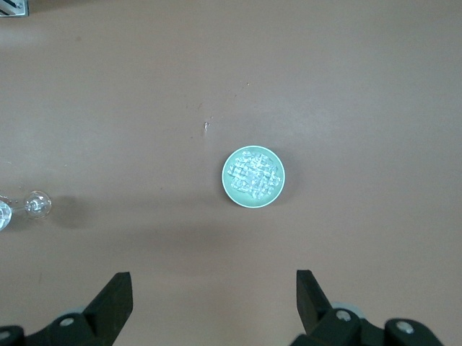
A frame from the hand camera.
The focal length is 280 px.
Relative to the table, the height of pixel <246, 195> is 2.6 centimetres.
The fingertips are 49.5 centimetres off the table.
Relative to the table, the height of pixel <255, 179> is 2.5 centimetres.
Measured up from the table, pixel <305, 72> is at 0.0 centimetres.
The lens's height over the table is 65.2 centimetres.
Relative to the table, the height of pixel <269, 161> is 2.6 centimetres.
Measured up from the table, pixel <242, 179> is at 2.5 centimetres.
